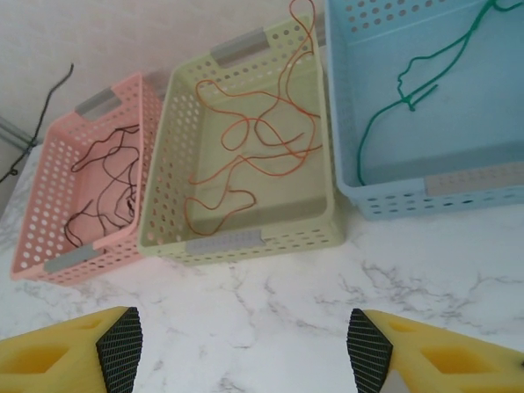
In a selfie-style mirrored version of this photo, is the pink basket seen at (95,260) on the right side?
Yes
After a vertical flip of this frame, where would the pink basket seen at (95,260) appear: left or right?
Left
Want the blue basket seen at (450,155) closer to the image centre? Push it from which side, right or left?
Right
